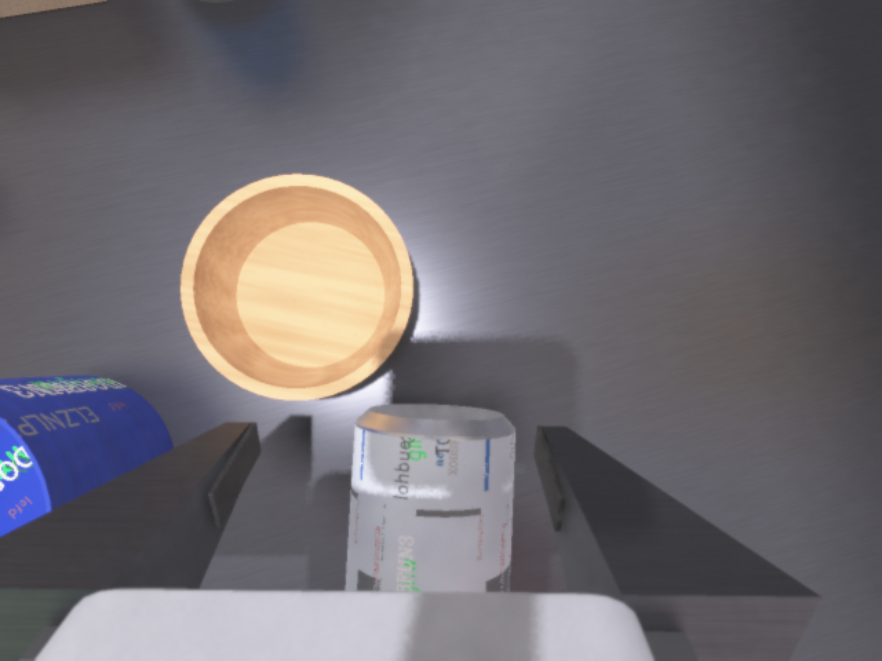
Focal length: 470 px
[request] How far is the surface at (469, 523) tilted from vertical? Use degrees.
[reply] Approximately 70 degrees.
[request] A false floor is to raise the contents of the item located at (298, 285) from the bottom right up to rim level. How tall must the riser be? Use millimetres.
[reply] Approximately 21 mm.
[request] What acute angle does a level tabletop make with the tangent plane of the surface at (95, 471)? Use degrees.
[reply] Approximately 90 degrees.
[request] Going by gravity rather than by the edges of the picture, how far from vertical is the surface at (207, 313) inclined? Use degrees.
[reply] Approximately 14 degrees.
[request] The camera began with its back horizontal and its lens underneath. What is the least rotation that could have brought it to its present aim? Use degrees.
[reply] Approximately 5 degrees.
